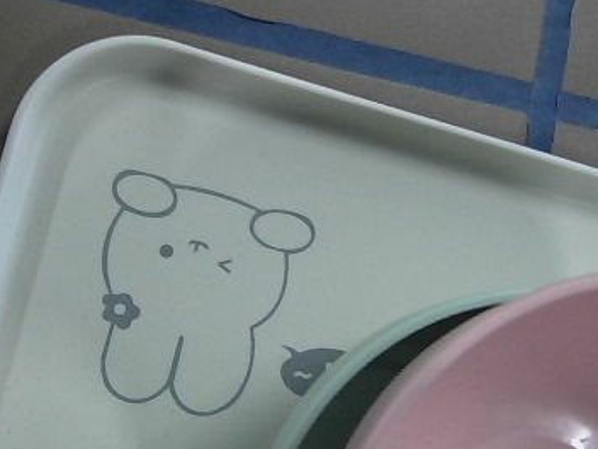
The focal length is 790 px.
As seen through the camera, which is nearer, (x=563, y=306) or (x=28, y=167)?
(x=563, y=306)

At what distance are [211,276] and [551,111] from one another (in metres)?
0.119

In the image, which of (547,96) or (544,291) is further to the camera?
(547,96)

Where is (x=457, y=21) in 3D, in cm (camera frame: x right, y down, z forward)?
(4.9, -6.3, 24.5)

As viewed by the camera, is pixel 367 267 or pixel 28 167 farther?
pixel 367 267

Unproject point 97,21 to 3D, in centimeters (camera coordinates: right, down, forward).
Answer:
(-5.7, -5.8, 21.9)

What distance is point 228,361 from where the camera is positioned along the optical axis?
0.741ft

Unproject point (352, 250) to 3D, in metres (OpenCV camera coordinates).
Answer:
(0.016, 0.008, 0.235)

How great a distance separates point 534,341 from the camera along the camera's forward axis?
195mm

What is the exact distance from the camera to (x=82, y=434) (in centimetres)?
21.6

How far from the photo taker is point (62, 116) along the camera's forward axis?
0.212 metres

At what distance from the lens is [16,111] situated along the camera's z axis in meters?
0.214

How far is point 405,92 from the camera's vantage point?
0.241 meters

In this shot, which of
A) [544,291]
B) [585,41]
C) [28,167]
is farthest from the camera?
[585,41]

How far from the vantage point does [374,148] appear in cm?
23.5

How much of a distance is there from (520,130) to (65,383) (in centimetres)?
15.5

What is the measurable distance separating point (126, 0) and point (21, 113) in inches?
1.80

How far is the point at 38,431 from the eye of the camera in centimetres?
21.3

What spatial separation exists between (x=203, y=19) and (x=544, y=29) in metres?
0.108

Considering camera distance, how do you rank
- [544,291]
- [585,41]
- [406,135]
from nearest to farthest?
[544,291], [406,135], [585,41]

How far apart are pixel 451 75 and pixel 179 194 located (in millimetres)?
92

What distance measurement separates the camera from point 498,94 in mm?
248
